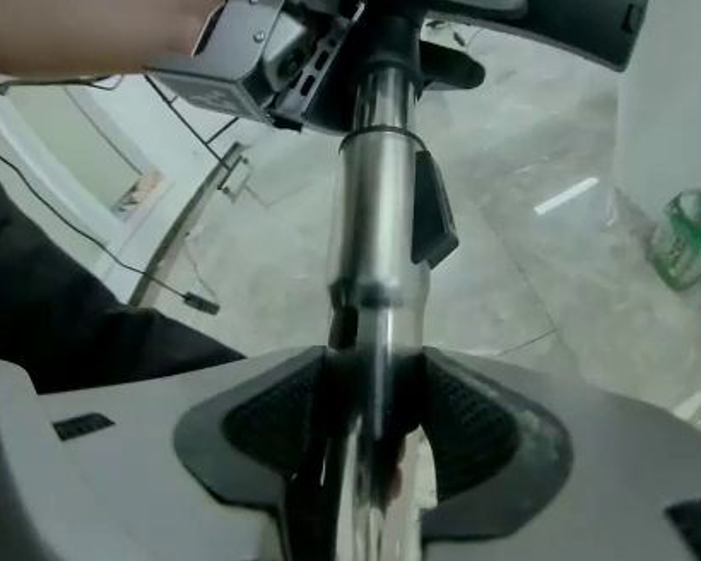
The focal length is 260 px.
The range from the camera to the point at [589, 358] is 12.8 inches.
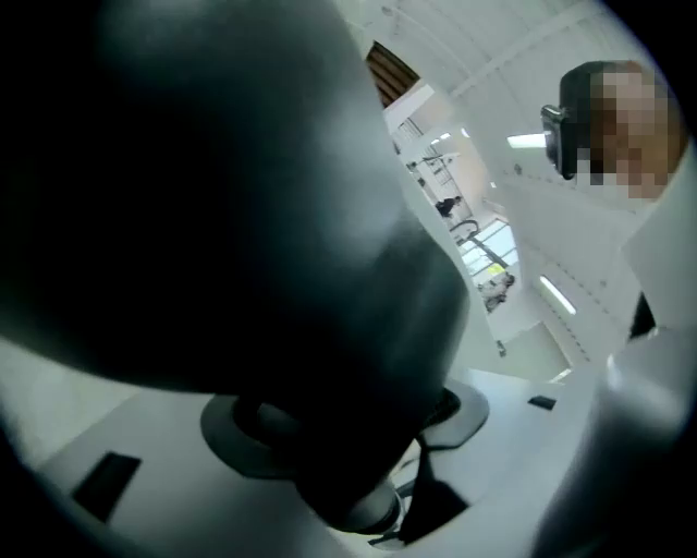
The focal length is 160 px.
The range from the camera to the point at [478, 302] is 17.8 inches.
